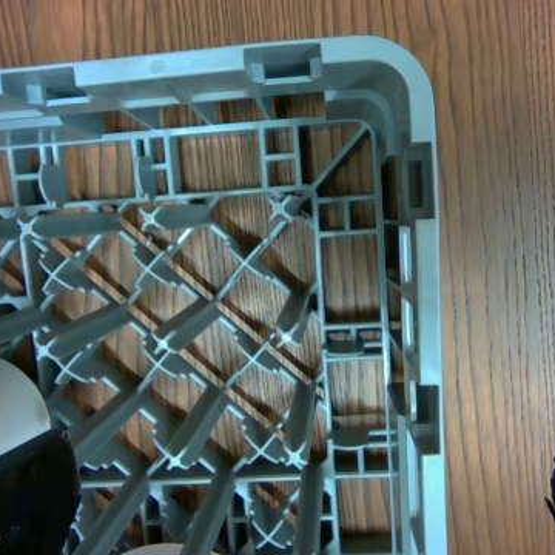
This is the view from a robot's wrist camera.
Looking at this wrist-camera photo, should the end effector go up or down to be pointed right at the grey dish rack at [25, 113]? up
How far ahead, along the approach direction, is the grey dish rack at [25, 113] from the gripper fingers? I need it in centimeters. Round it. 17 centimeters
How far laterally do the gripper fingers have to travel to be aligned with the grey dish rack at [25, 113]? I need it in centimeters. Round it. 13 centimeters left
